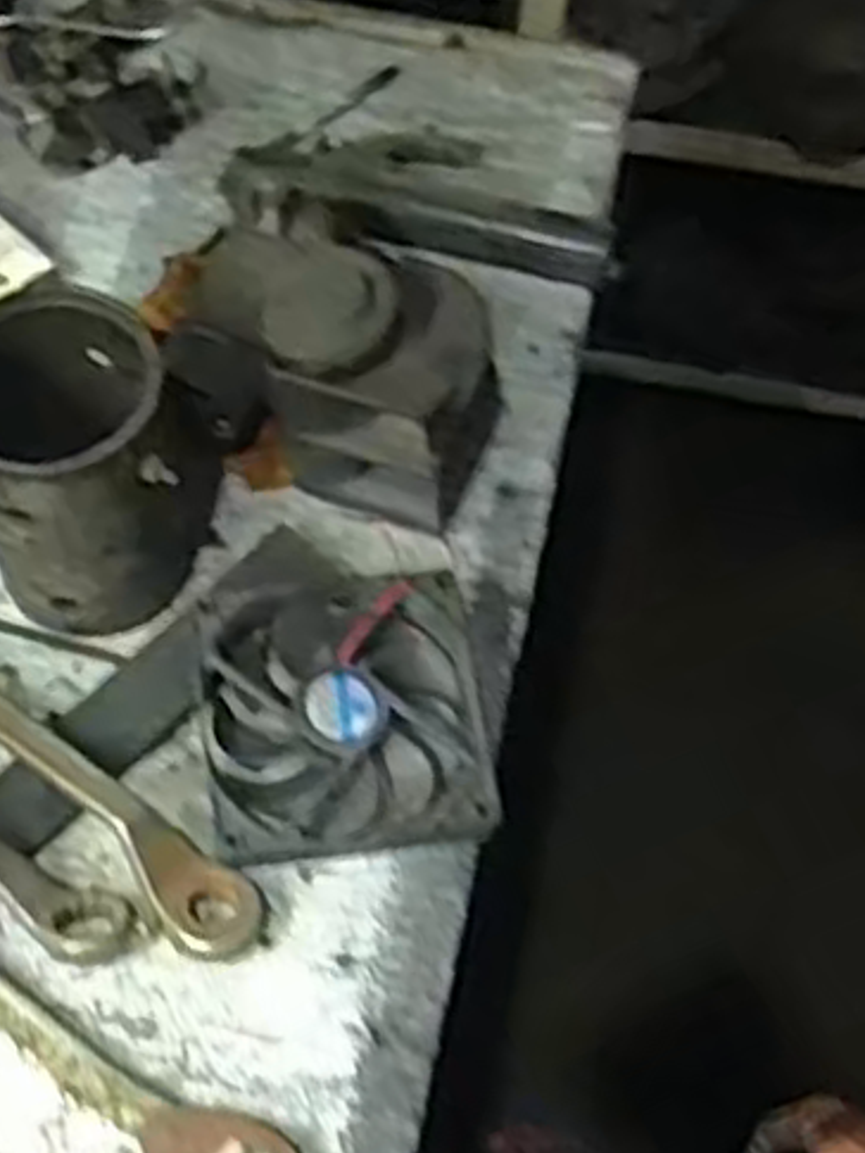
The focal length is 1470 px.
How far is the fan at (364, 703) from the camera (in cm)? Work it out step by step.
Edge pixels: (198, 735), (481, 699)
Physical span ≈ 12.2 cm
Span in the image = √((481 − 198)² + (735 − 699)²) = 285 px
Distance from the camera = focal length × physical span ÷ span in the image = 1470 × 12.2 ÷ 285 = 62.9 cm
